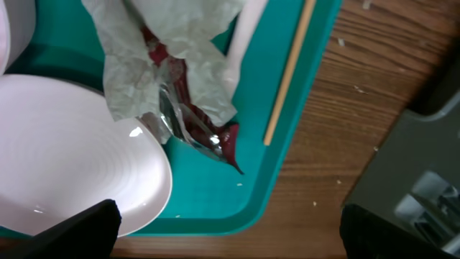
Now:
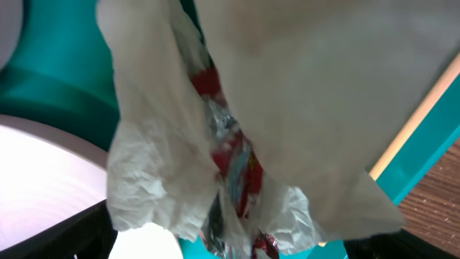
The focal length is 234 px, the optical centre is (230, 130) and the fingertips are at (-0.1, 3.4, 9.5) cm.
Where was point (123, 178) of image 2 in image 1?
[113, 89]
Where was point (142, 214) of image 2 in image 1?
[128, 109]
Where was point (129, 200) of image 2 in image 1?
[119, 102]
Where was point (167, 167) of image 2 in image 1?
[135, 76]
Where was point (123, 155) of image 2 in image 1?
[111, 76]
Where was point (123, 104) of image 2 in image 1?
[105, 46]
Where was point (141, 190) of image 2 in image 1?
[124, 95]
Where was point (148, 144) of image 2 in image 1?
[123, 66]
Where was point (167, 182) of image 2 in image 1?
[135, 84]
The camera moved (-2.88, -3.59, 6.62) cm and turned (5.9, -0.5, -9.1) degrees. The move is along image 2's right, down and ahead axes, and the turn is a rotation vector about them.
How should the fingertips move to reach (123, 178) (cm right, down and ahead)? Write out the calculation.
Same point in image 1: (113, 89)
Lens distortion: small
Without the rotation = (113, 89) rotated by (-5.9, 0.5, 9.1) degrees = (123, 96)
Parallax in y = 96 - 178 = -82 px
Pixels from centre = 96 - 130 = -34 px
Depth = (focal length · move down - pixels from centre · move ahead) / parallax = (234 · (-3.59) - (-34) · 6.62) / (-82) = (-840.06 - (-225.08)) / (-82) = -614.98 / (-82) = 7.5 cm
Right of the camera = (x - centre x) · depth / focal length = (123 - 230) · 7.5 / 234 = -3.4 cm
Down from the camera = (y - centre y) · depth / focal length = (178 - 130) · 7.5 / 234 = 1.5 cm
Offset = (right, down, depth) - fingertips = (-3.4, 1.5, 7.5) - (-0.1, 3.4, 9.5) = (-3.3, -1.9, -2.0) cm
Would closing now pinch that exact spot? no
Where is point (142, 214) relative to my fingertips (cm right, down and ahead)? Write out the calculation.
Same point in image 1: (128, 109)
Lens distortion: small
Without the rotation = (128, 109) rotated by (-5.9, 0.5, 9.1) degrees = (134, 118)
Parallax in y = 118 - 214 = -96 px
Pixels from centre = 118 - 130 = -12 px
Depth = (focal length · move down - pixels from centre · move ahead) / parallax = (234 · (-3.59) - (-12) · 6.62) / (-96) = (-840.06 - (-79.44)) / (-96) = -760.62 / (-96) = 7.9 cm
Right of the camera = (x - centre x) · depth / focal length = (142 - 230) · 7.9 / 234 = -3.0 cm
Down from the camera = (y - centre y) · depth / focal length = (214 - 130) · 7.9 / 234 = 2.8 cm
Offset = (right, down, depth) - fingertips = (-3.0, 2.8, 7.9) - (-0.1, 3.4, 9.5) = (-2.9, -0.6, -1.6) cm
Would closing now pinch that exact spot? maybe
